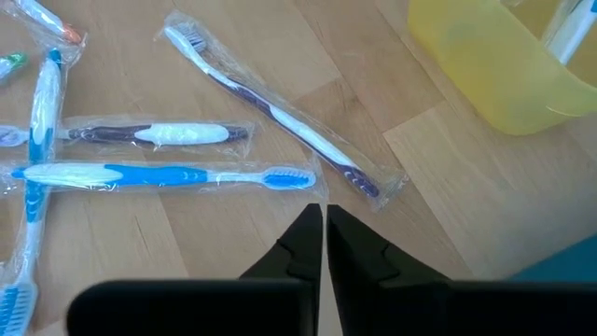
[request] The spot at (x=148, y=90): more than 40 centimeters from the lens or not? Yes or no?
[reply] No
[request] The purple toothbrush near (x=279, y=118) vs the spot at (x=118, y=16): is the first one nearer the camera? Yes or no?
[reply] Yes
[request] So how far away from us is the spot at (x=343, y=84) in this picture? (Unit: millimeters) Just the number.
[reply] 199
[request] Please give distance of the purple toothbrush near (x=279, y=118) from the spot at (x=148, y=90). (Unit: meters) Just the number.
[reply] 0.099
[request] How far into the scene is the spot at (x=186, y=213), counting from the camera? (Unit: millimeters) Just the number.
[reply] 185
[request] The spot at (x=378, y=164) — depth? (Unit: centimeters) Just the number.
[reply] 18.2
